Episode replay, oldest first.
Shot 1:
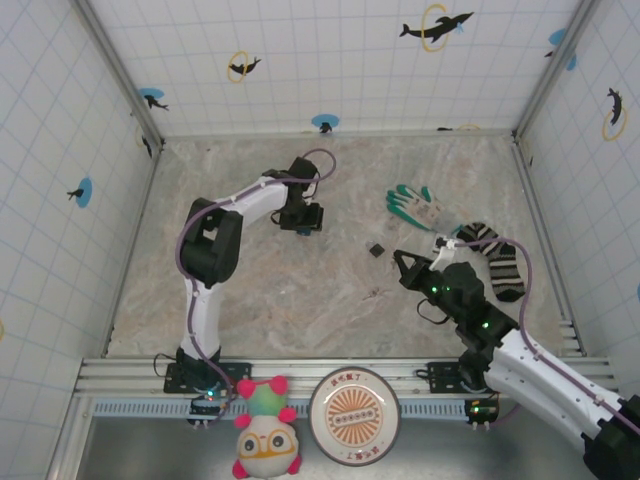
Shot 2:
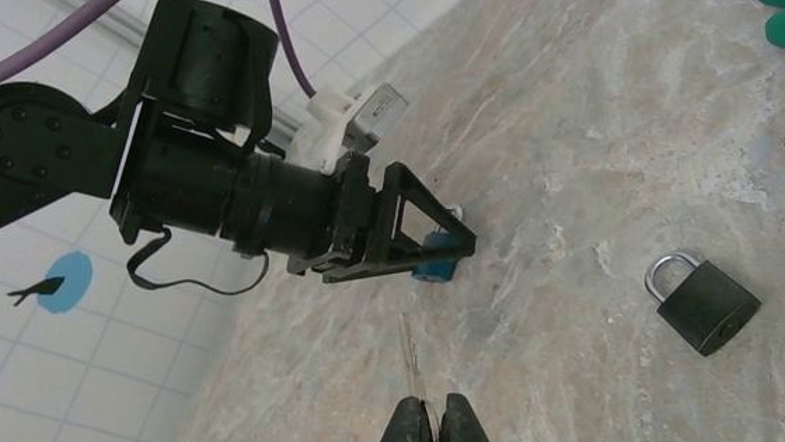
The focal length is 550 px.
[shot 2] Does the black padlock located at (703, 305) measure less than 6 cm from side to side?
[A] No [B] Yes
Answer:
B
